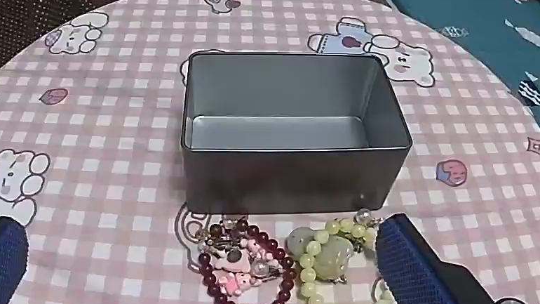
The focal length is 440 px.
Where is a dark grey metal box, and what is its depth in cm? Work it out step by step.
Location: (280, 133)
Edges: (296, 54), (296, 213)
Size in the image = 213 − 54 = 159 px
Physical size ≈ 11.6 cm
Depth = focal length × physical size ÷ size in the image = 440 × 11.6 ÷ 159 = 32.1 cm
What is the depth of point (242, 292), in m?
0.252
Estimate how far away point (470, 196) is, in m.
0.292
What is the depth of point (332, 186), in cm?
27.1
